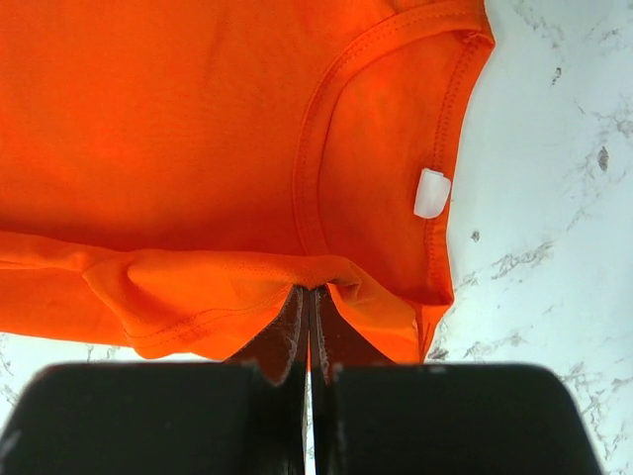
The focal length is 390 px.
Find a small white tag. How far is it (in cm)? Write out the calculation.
Location: (432, 192)
Edges: (426, 218), (438, 173)
Size in pixels = sqrt((438 - 426)**2 + (218 - 173)**2) = 47 px
Physical size ~ 2.6 cm
Distance = focal length * physical size / size in pixels = 390 * 2.6 / 47 = 21.6 cm
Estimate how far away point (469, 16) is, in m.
0.188
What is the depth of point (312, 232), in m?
0.228
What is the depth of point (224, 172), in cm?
22.4
